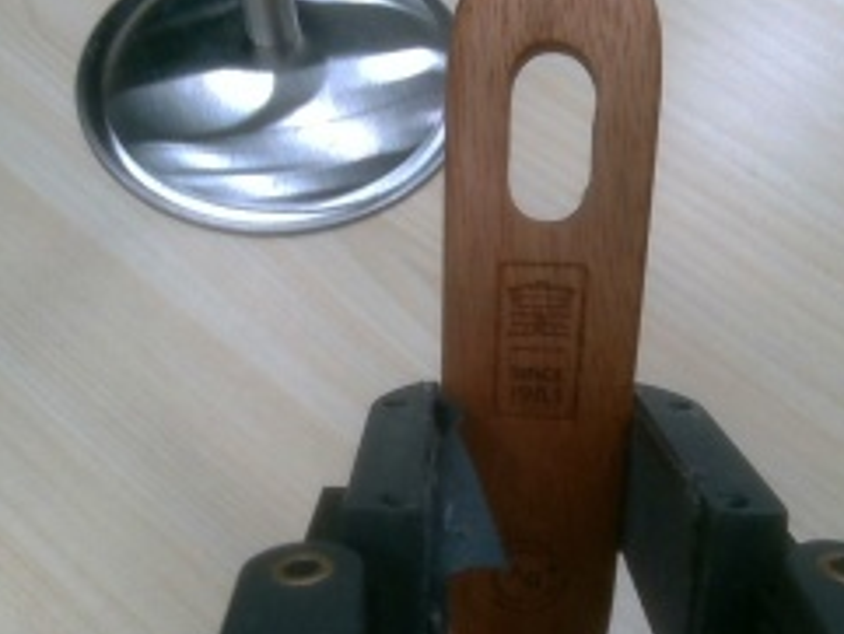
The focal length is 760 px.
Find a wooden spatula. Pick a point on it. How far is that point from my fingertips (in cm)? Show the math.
Where the fingertips would meet: pixel (517, 436), depth ≈ 11.2 cm
Wooden spatula: pixel (544, 278), depth ≈ 8.7 cm
Forward = object depth - fingertip depth = 8.7 - 11.2 = -2.5 cm
Right of the fingertips ≈ 0.1 cm
Down from the fingertips ≈ -1.9 cm
Straight-line distance = √(forward² + right² + down²) = √((-2.5)² + 0.1² + (-1.9)²) = 3.1 cm
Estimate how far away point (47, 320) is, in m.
0.245
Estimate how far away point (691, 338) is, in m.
0.260
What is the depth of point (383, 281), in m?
0.259
